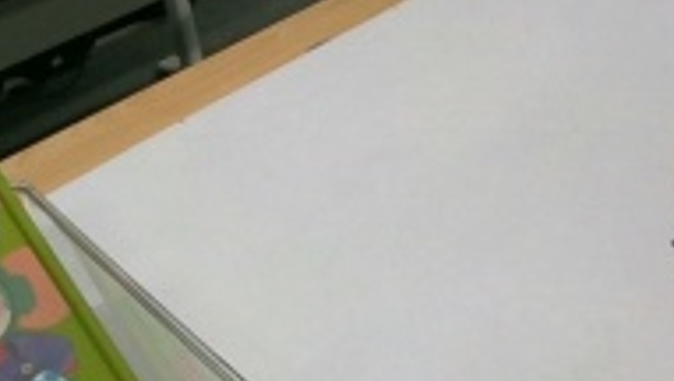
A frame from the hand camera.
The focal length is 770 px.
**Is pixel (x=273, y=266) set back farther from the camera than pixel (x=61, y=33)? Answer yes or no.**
No.

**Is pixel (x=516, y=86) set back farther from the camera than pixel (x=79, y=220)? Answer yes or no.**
Yes.

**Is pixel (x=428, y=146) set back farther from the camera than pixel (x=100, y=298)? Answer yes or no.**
Yes.

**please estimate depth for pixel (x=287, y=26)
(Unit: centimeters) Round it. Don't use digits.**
Sixty-two centimetres.

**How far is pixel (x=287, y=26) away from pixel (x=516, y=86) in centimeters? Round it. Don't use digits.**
Twenty-three centimetres.

